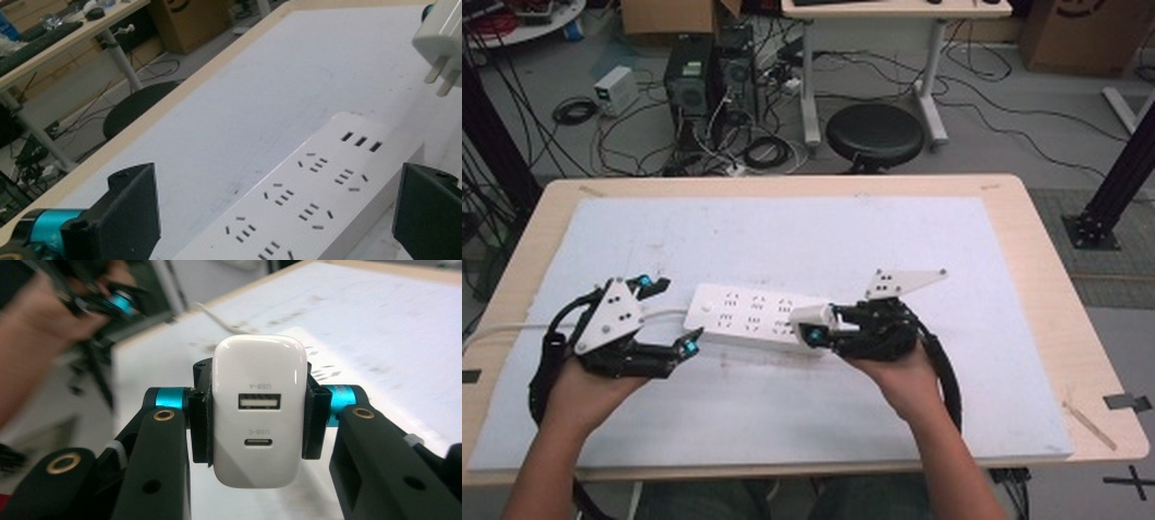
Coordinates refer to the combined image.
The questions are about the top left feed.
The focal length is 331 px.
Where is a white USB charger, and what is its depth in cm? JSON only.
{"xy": [458, 39], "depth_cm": 15.8}
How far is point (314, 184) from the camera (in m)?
0.261
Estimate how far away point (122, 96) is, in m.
2.310
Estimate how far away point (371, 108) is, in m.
0.355
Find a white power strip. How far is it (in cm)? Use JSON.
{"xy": [290, 225], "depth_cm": 23.9}
